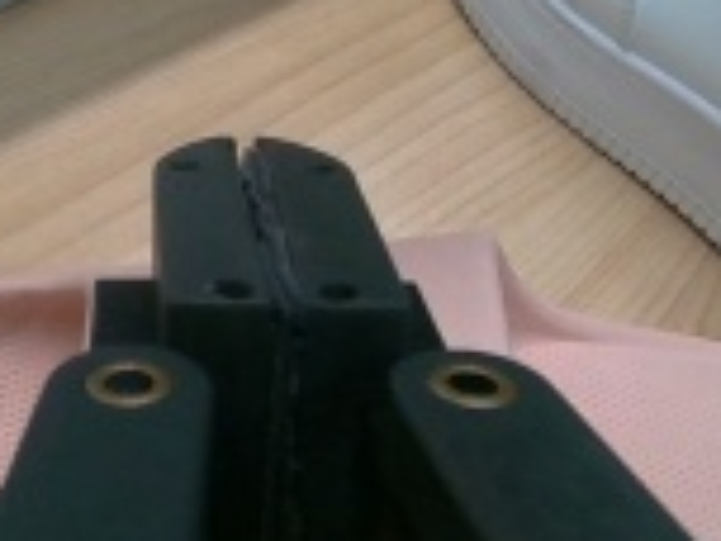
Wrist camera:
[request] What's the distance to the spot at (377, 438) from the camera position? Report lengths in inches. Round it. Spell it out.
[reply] Three inches
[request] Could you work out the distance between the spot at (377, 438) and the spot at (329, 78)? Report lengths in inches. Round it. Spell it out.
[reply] Nine inches
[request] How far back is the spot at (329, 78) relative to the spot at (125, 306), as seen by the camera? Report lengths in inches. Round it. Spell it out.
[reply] Nine inches
